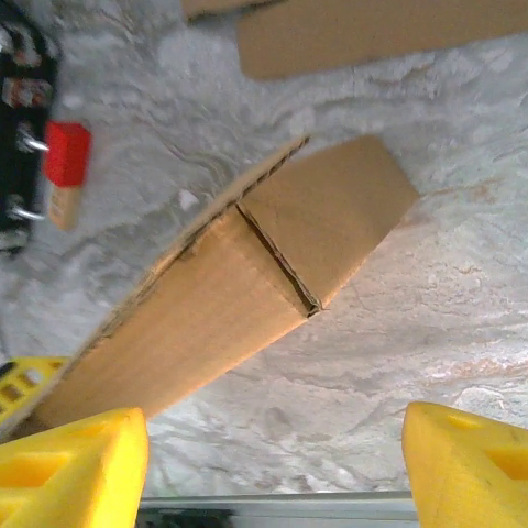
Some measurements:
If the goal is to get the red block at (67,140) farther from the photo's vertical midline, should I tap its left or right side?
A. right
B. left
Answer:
A
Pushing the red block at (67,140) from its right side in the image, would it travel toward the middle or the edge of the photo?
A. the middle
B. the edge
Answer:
B
